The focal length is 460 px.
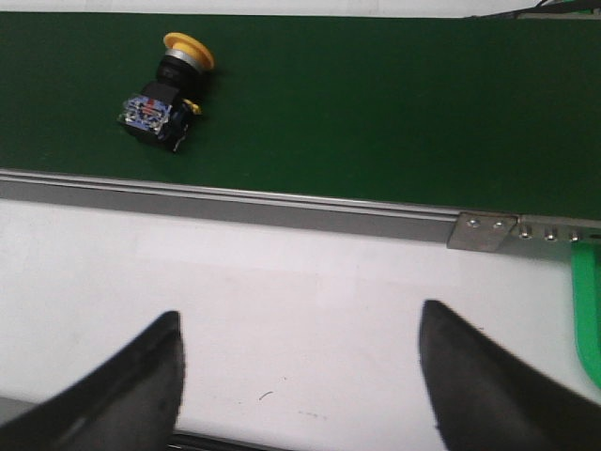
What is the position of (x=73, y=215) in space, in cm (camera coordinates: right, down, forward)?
(-19.8, 0.0, 39.7)

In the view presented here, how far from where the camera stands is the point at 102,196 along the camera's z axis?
0.383 metres

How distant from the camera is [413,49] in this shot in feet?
1.085

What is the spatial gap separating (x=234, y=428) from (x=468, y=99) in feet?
0.905

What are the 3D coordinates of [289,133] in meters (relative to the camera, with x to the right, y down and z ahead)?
(-0.010, -0.057, 0.322)

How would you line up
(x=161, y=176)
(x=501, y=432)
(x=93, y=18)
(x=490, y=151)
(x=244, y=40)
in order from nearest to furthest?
(x=501, y=432) → (x=490, y=151) → (x=161, y=176) → (x=244, y=40) → (x=93, y=18)

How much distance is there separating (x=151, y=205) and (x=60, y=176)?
0.242 ft

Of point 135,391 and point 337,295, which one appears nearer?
point 135,391

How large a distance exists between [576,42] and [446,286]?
18.9cm

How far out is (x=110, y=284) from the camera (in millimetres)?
371

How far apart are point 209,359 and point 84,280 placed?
12.6 centimetres

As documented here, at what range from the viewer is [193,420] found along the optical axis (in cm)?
32.6

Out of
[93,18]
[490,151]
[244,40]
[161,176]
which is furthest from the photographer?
[93,18]

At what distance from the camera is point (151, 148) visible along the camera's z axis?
0.332 m

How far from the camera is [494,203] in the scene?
0.284m

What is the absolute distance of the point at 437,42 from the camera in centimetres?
33.0

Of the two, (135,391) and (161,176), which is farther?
(161,176)

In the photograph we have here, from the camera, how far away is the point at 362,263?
0.350 metres

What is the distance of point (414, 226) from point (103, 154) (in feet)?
0.765

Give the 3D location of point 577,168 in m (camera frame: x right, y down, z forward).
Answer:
(0.167, -0.029, 0.285)

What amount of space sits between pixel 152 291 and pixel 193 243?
49 millimetres

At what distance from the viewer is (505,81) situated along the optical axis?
312 millimetres

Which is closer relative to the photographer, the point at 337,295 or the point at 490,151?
the point at 490,151
